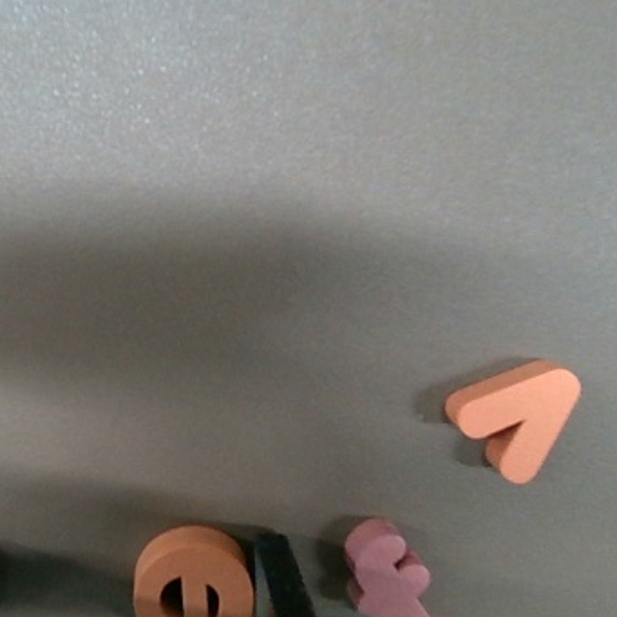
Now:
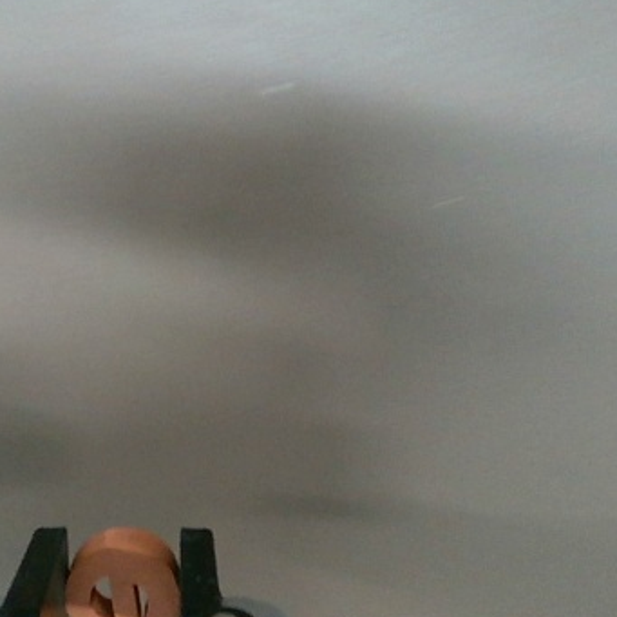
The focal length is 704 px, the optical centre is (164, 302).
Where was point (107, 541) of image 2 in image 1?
moved
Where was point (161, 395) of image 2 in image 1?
out of view
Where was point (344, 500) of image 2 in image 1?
out of view
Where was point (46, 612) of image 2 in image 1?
on the gripper
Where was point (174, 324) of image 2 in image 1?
out of view
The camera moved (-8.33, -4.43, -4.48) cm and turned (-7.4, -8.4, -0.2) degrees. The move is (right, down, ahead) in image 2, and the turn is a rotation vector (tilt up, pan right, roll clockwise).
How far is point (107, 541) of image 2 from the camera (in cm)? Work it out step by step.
Same point in image 1: it moved, so can't triangulate
Estimated depth ~ 14.4 cm
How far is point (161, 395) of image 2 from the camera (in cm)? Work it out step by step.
Same point in image 1: out of view, so can't triangulate
Estimated depth ~ 19.2 cm
